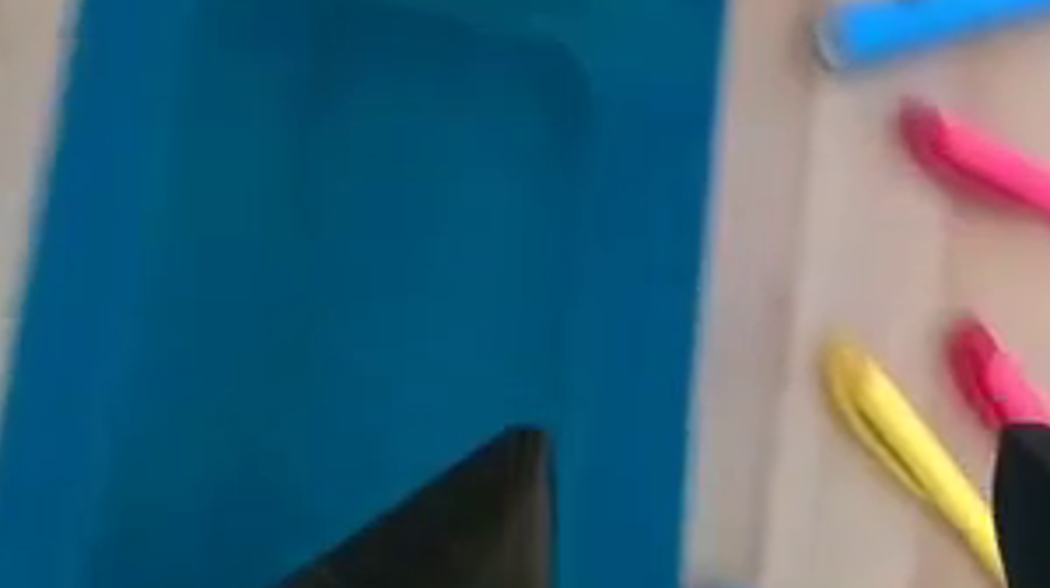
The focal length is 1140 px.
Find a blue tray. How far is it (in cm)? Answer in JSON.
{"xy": [372, 229], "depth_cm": 27.8}
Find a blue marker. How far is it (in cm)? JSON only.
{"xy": [876, 29], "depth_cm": 32.2}
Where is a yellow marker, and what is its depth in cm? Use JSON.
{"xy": [876, 414], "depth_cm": 31.6}
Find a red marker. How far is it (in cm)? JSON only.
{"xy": [988, 169], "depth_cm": 33.7}
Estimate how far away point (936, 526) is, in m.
0.33
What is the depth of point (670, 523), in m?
0.24
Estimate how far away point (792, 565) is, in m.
0.31
